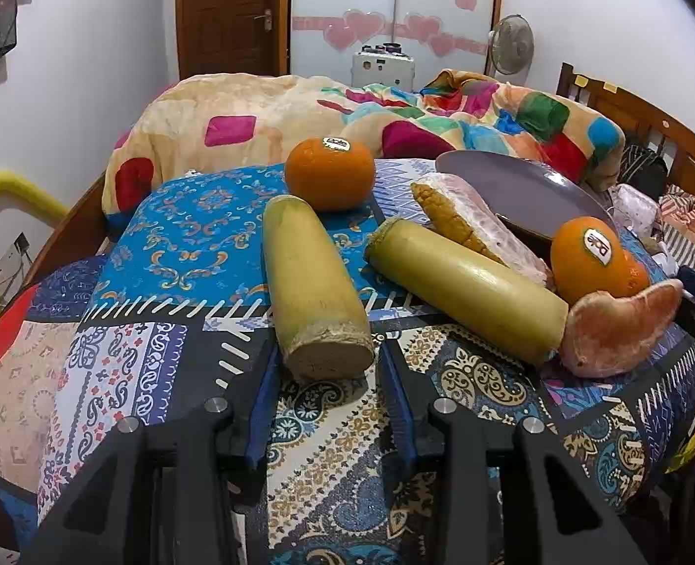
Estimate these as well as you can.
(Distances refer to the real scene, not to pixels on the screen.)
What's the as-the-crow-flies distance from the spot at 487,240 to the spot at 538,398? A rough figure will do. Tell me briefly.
~3 inches
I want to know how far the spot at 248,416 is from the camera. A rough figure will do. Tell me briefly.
It's 3 inches away.
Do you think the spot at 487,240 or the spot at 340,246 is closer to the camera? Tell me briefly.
The spot at 487,240 is the nearer one.
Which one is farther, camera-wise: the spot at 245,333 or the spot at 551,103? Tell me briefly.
The spot at 551,103 is further away.
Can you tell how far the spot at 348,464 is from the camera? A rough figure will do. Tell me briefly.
Roughly 4 inches.
